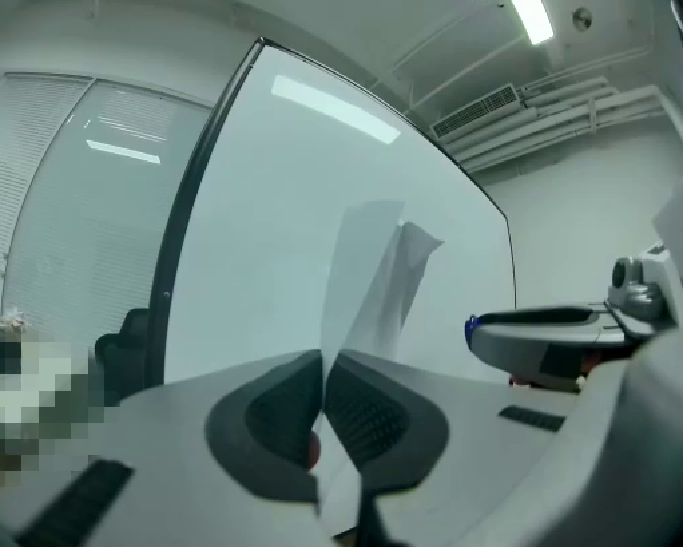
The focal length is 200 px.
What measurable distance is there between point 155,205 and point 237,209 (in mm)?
1018

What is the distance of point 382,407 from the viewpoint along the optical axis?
0.236 feet

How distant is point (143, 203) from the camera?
69.2cm

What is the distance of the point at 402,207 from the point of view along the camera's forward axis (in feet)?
1.15

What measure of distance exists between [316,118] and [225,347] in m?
0.34

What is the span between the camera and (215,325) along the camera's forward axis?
171mm

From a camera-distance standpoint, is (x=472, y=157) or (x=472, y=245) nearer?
(x=472, y=245)

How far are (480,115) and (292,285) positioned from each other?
2.25 m

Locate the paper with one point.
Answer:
[380,286]

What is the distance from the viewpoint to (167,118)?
727 mm

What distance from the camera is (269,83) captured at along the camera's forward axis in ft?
0.72

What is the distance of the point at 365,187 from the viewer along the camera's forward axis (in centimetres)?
30.4

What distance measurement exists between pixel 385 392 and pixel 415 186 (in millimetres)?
409

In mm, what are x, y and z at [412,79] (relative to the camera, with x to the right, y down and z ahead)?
(763, -1879, 1445)

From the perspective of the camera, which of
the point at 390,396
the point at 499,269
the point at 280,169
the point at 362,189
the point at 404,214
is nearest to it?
the point at 390,396

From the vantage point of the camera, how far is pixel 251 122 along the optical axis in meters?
0.20

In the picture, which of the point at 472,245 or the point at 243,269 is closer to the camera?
the point at 243,269

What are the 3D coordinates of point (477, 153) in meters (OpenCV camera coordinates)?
(1.420, -1.175, 1.662)
